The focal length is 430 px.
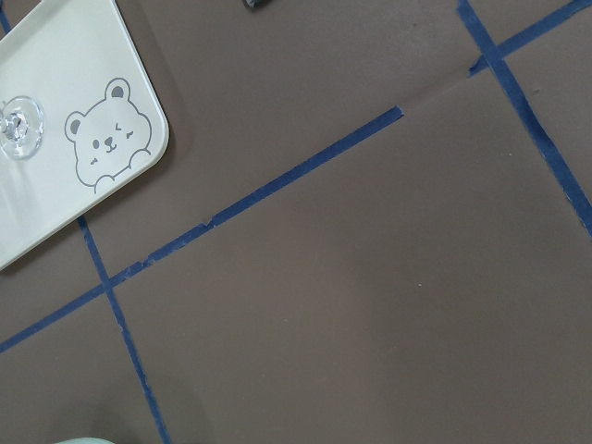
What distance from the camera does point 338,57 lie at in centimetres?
34.5

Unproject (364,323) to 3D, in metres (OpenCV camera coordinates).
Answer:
(0.053, 0.081, 0.336)

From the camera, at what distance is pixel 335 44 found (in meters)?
0.346

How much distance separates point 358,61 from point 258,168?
4.70 inches

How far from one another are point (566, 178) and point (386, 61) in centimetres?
15.4

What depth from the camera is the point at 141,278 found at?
1.356ft

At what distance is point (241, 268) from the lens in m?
0.375

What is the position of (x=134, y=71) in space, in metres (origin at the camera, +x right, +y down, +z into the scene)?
(-0.158, -0.145, 0.415)

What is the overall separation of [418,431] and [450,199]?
0.576 ft

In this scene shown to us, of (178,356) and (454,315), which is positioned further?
(178,356)

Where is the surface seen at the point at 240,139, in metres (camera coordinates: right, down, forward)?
(-0.049, -0.072, 0.376)

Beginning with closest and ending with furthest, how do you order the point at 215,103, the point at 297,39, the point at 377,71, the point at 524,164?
the point at 524,164 < the point at 377,71 < the point at 297,39 < the point at 215,103

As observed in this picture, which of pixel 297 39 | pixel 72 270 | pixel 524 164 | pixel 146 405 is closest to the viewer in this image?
pixel 524 164

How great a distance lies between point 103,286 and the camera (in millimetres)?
431

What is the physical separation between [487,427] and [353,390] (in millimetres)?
98

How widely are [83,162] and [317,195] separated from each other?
0.834 feet

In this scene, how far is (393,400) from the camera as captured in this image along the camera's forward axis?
0.328 meters

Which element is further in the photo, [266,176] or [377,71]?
[266,176]

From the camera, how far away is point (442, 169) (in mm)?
316

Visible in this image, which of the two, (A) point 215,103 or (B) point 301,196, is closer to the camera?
(B) point 301,196

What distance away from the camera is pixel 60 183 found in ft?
1.473

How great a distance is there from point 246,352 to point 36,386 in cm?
26.4

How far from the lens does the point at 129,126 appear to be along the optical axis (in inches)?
16.41
